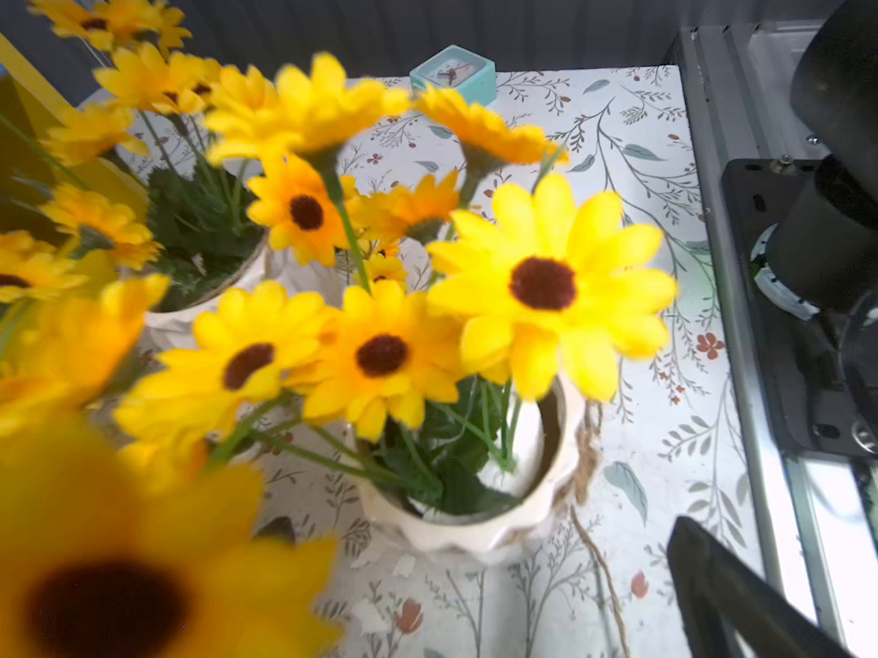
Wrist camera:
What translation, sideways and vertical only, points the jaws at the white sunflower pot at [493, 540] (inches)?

0.1 to the right and 0.7 down

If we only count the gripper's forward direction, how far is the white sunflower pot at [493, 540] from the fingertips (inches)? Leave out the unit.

0.4

